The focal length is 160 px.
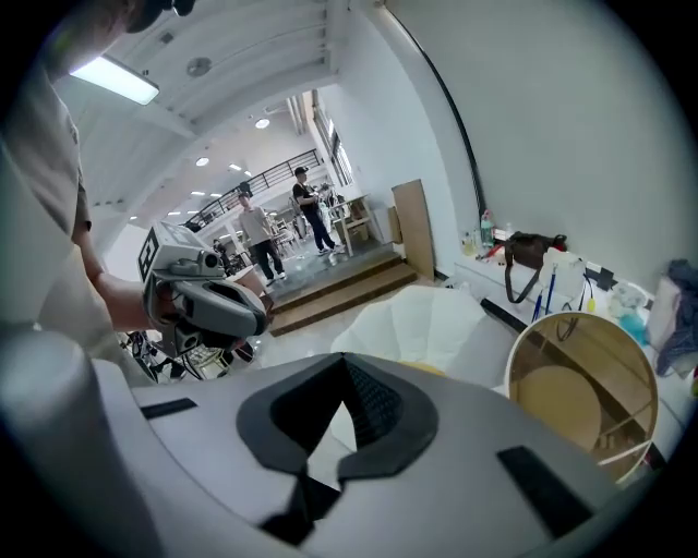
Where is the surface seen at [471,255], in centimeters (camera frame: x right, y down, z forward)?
(92.5, -13.7, 104.3)

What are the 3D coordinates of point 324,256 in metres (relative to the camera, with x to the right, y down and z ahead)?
(-0.387, -0.315, 2.933)

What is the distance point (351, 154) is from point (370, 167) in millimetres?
804

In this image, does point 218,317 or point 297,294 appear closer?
point 218,317

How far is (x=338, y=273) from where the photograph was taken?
2.229 metres

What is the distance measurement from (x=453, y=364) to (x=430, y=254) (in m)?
1.162

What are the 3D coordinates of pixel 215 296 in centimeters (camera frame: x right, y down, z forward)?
(-13.1, 2.3, 13.9)

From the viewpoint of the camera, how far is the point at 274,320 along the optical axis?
1.912 meters

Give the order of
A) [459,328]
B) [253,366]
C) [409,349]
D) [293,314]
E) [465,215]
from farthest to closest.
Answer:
[293,314] > [253,366] > [465,215] > [409,349] > [459,328]

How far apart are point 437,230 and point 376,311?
95.7 centimetres

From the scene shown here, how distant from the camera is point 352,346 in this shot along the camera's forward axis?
874 millimetres

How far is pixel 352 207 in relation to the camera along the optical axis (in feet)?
7.716

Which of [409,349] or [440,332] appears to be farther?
[409,349]

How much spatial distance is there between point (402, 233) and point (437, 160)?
1.109 m

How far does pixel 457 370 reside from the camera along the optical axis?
566 millimetres

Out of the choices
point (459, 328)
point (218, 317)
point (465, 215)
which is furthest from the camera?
point (465, 215)

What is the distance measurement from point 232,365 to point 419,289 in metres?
2.029

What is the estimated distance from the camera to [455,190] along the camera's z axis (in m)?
0.962

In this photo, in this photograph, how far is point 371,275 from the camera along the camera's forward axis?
6.756ft

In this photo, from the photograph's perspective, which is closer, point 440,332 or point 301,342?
point 440,332

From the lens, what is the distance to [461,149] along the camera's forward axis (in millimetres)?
858

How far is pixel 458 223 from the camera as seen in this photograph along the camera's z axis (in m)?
1.050

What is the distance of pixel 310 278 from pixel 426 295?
181.7 cm
